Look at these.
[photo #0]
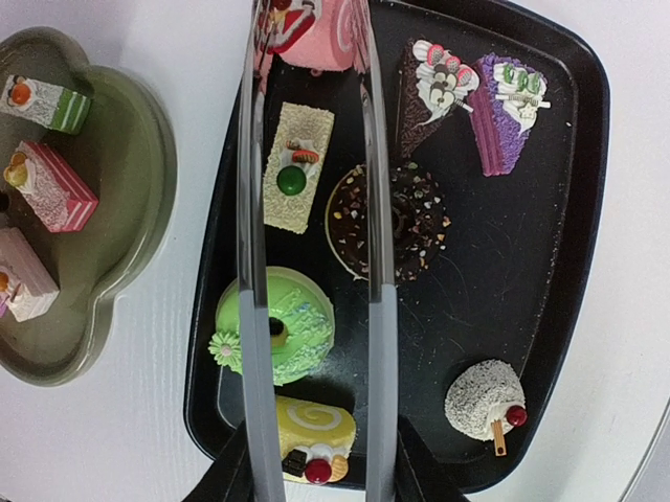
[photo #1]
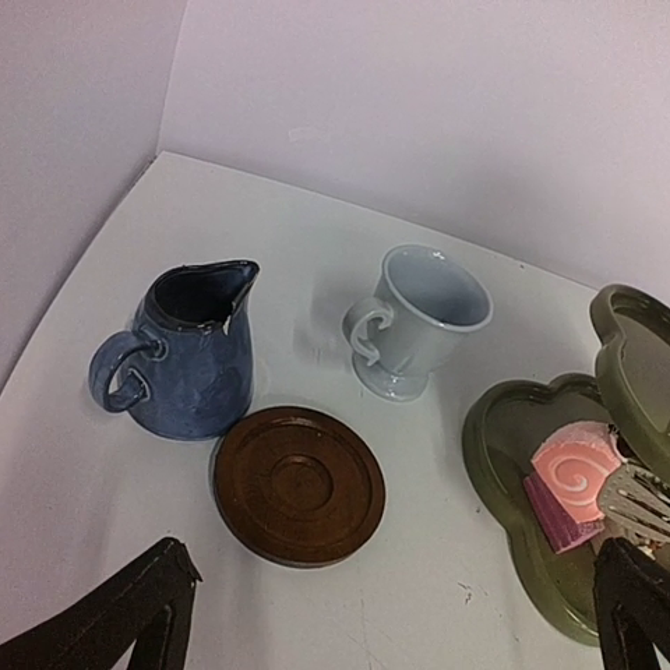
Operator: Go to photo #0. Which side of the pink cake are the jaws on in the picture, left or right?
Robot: Right
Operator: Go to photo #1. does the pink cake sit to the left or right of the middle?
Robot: Right
